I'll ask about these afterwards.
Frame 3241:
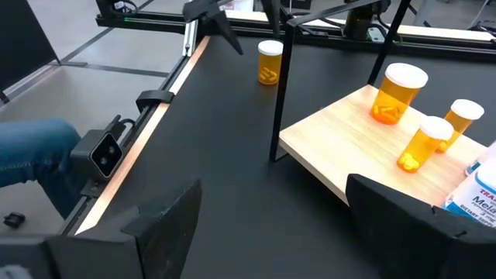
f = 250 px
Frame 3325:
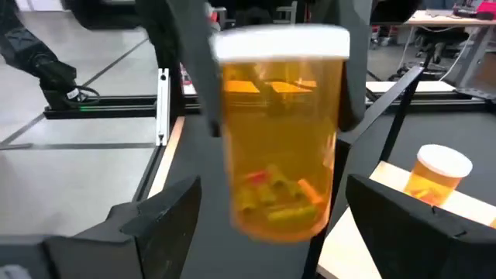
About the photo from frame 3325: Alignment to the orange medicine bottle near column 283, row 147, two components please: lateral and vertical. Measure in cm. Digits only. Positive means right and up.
+0.1, +2.4
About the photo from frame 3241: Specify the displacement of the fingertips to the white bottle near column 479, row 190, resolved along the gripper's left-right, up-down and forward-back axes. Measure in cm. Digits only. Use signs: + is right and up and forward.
+17.6, -5.3, +7.9
